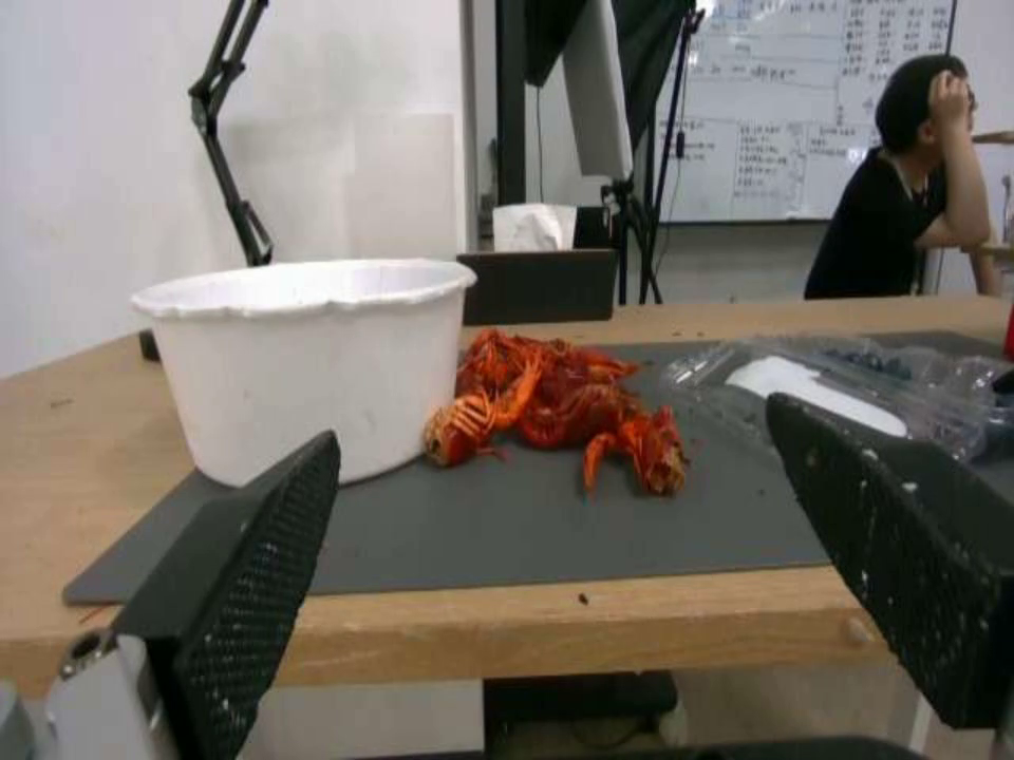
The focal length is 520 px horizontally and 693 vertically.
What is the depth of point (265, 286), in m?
0.446
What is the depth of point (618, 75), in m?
1.275
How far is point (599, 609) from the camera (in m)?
0.225
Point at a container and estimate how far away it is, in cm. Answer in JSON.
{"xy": [280, 352], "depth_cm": 28.4}
